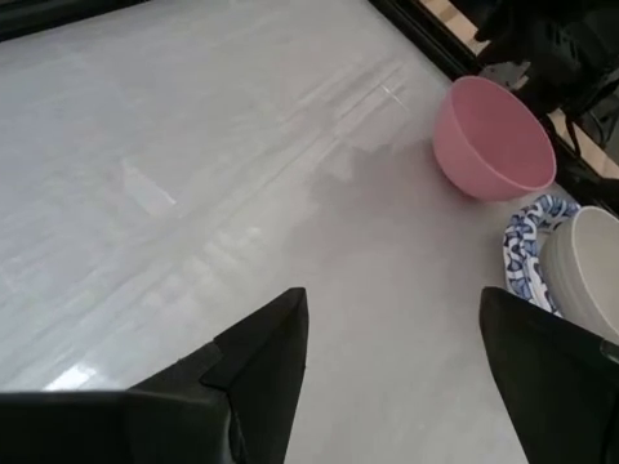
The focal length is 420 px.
In the gripper's forward direction, the gap from the tips to the pink bowl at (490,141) measures 16 inches.
The TCP must translate sideways to align with the pink bowl, by 6 inches right.
